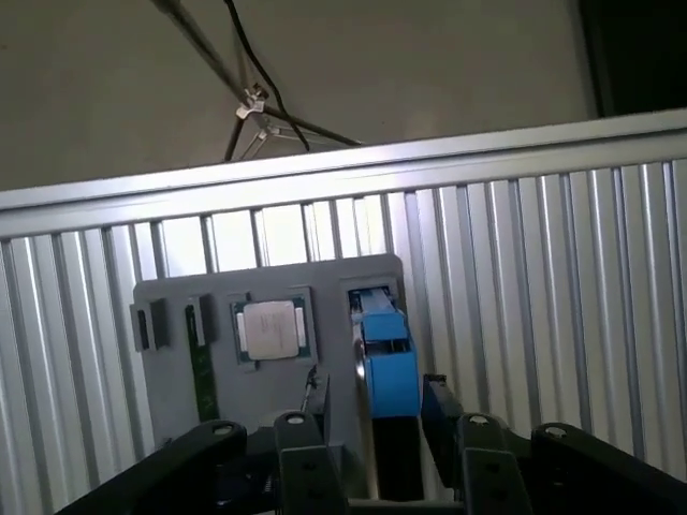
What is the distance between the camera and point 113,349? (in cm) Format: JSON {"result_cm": 33}
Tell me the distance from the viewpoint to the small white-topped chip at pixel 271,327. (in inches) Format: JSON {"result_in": 12}
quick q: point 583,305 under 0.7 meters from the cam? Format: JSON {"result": true}
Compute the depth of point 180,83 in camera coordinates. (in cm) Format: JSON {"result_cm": 110}
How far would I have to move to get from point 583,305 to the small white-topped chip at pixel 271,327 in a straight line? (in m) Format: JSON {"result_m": 0.24}
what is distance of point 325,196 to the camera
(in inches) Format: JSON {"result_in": 13}
